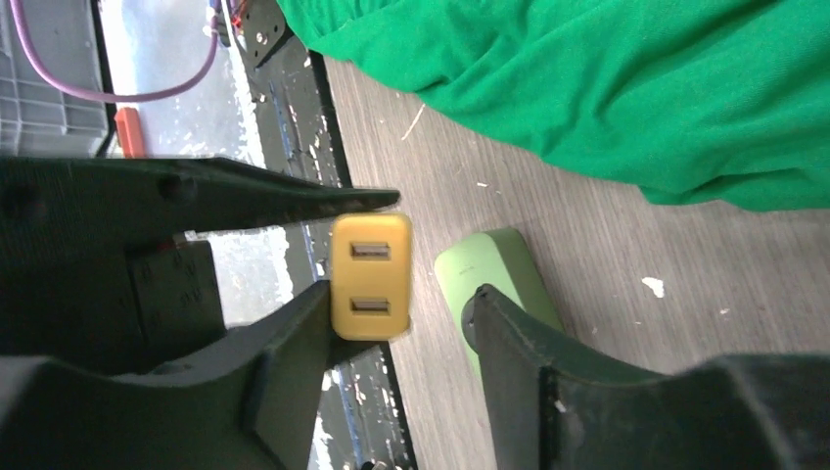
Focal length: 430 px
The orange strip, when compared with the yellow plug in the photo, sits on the left.
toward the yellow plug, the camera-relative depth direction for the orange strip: closer
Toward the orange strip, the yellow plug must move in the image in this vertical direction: up.
